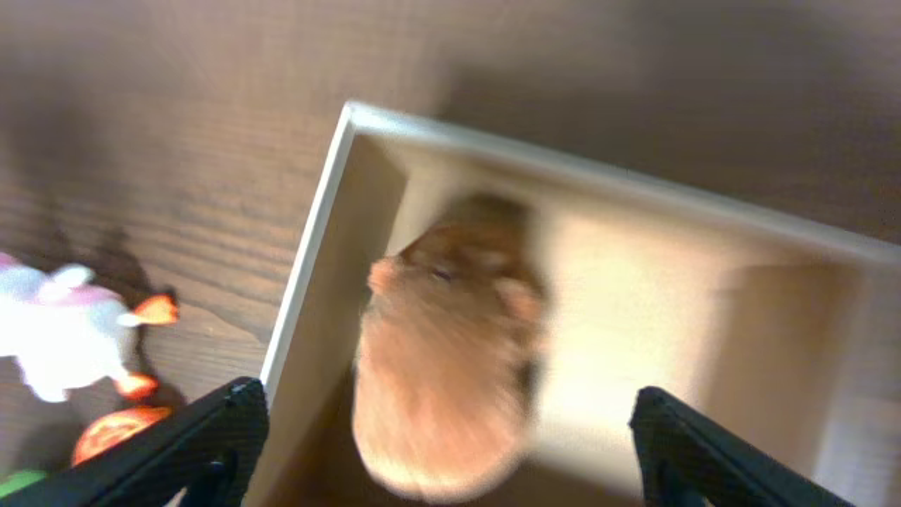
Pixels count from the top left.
Prompt: If we only count the gripper's forward direction, how far is the container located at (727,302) from the fingertips? Tell me briefly.
Response: About 0.132 meters along the axis.

Prompt: Report fingertip-to-pink toy range. Answer in a sentence.
Response: That's about 0.244 meters.

Prompt: The container sideways from the fingers: how far? Tell me briefly.
Response: Something like 0.145 meters right.

